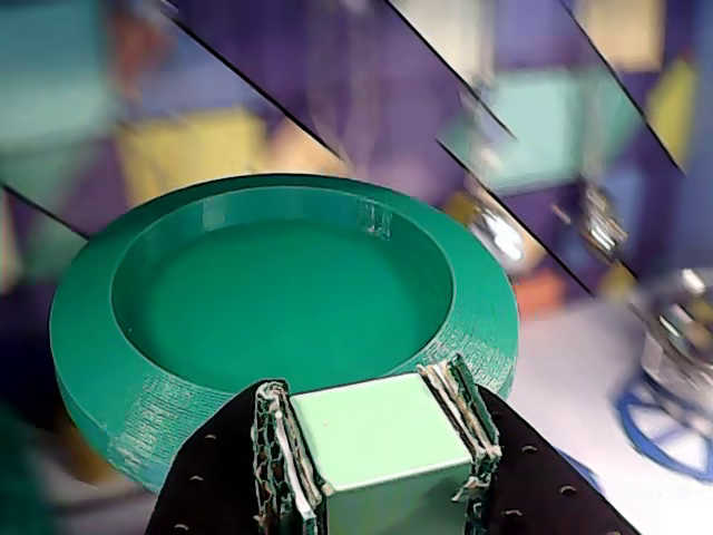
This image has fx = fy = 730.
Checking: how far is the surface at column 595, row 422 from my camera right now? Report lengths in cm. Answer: 35.9 centimeters
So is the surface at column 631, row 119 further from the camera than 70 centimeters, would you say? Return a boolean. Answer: False
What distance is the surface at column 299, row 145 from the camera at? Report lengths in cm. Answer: 36.6 centimeters
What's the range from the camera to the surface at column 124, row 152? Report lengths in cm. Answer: 32.8 centimeters
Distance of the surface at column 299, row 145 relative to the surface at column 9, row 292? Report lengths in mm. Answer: 155 millimeters
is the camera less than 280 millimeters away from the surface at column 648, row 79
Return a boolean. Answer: False
